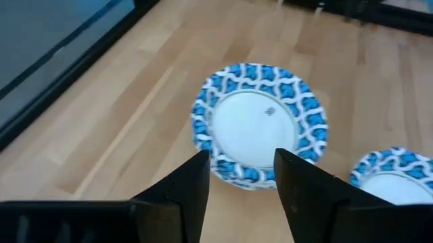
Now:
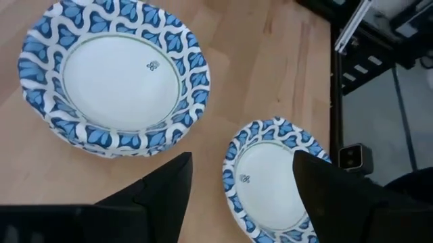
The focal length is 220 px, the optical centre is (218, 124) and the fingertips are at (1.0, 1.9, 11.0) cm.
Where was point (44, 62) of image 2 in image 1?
[205, 120]
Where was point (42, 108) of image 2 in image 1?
[212, 153]
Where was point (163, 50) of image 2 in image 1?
[277, 97]
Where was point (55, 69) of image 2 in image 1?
[209, 124]
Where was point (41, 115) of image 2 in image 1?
[211, 158]
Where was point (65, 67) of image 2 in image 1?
[213, 121]
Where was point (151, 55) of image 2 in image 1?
[267, 103]
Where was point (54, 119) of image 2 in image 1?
[220, 161]
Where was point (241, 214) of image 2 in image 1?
out of view
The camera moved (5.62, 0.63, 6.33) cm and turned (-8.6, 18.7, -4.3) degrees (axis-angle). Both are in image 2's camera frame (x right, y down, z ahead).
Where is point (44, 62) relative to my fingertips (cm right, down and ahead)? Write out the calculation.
Match in image 1: (205, 120)
Lens distortion: small
With the camera's turn undone = (205, 120) rotated by (8.6, -18.7, 4.3) degrees = (130, 81)
Parallax in x = 130 - 44 = 86 px
Pixels from centre = 130 - 218 = -88 px
Depth = (focal length * move right - pixels from centre * move ahead) / parallax = (220 * 5.62 - (-88) * 6.33) / 86 = (1236.4 - (-557.04)) / 86 = 1793.44 / 86 = 20.9 cm
Right of the camera ~ -16.8 cm
Down from the camera ~ -6.0 cm
From the fingertips = (right, down, depth) - fingertips = (-16.8, -6.0, 20.9) - (1.0, 1.9, 11.0) = (-17.8, -7.9, 9.9) cm
Between the fingers? no
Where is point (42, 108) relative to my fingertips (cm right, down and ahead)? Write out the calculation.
Match in image 1: (212, 153)
Lens distortion: small
With the camera's turn undone = (212, 153) rotated by (8.6, -18.7, 4.3) degrees = (136, 117)
Parallax in x = 136 - 42 = 94 px
Pixels from centre = 136 - 218 = -82 px
Depth = (focal length * move right - pixels from centre * move ahead) / parallax = (220 * 5.62 - (-82) * 6.33) / 94 = (1236.4 - (-519.06)) / 94 = 1755.46 / 94 = 18.7 cm
Right of the camera = (x - centre x) * depth / focal length = (42 - 218) * 18.7 / 220 = -15.0 cm
Down from the camera = (y - centre y) * depth / focal length = (108 - 124) * 18.7 / 220 = -1.4 cm
From the fingertips = (right, down, depth) - fingertips = (-15.0, -1.4, 18.7) - (1.0, 1.9, 11.0) = (-16.0, -3.3, 7.7) cm
Between the fingers? no
